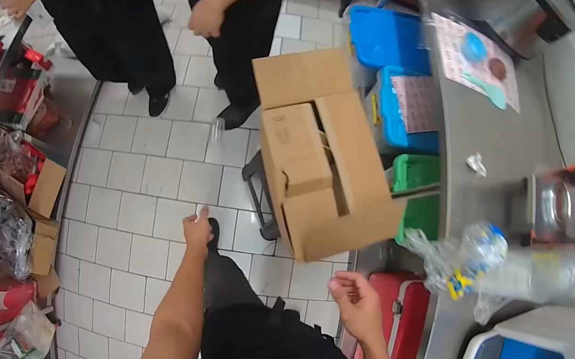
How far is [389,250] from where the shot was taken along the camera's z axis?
1.27 m

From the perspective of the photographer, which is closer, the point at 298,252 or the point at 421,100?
the point at 298,252

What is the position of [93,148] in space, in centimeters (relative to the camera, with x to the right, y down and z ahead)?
(-106.6, -17.7, 132.6)

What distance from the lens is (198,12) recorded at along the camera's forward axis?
22.82 inches

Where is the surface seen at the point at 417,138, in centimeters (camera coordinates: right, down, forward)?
(53.4, -16.7, 108.8)

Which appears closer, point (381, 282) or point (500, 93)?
point (500, 93)

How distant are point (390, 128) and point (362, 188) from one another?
0.47 meters

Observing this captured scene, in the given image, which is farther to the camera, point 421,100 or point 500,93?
point 421,100

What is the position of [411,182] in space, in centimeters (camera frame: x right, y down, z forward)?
(48.1, 0.9, 104.9)

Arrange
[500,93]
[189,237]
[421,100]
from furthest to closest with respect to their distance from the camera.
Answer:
[421,100] → [500,93] → [189,237]

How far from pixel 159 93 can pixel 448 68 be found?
125.4 centimetres

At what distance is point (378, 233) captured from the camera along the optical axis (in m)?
0.71

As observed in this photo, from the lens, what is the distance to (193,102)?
1424mm

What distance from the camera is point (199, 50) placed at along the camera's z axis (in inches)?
57.63

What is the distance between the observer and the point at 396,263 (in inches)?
47.90

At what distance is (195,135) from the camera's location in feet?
4.61

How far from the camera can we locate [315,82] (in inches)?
28.08

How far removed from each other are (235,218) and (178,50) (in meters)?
1.00

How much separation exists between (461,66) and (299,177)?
59.5 cm

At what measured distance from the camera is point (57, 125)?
1122mm

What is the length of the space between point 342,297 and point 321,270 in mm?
964

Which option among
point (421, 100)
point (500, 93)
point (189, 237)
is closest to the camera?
point (189, 237)

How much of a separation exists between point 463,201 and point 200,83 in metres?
1.34
